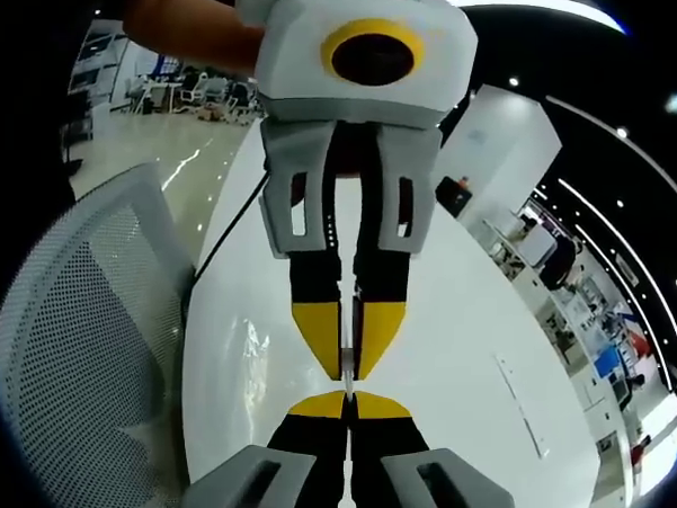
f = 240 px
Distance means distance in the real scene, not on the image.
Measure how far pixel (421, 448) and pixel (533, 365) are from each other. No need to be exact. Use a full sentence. The actual distance between pixel (421, 448) and pixel (533, 365) is close to 730 millimeters.
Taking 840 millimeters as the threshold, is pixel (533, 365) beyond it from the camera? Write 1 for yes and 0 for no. 0
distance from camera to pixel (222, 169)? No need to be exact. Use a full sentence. The depth of pixel (222, 169) is 2515 millimeters.
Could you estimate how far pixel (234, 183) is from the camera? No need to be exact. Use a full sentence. From the viewpoint of this photo, pixel (234, 183) is 513 millimeters away.
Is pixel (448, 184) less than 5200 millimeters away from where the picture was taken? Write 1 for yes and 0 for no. 1
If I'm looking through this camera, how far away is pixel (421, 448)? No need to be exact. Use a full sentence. Measured from the camera, pixel (421, 448) is 55 millimeters away.
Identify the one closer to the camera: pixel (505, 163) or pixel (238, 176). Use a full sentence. Between pixel (238, 176) and pixel (505, 163), the nearer to the camera turns out to be pixel (238, 176).
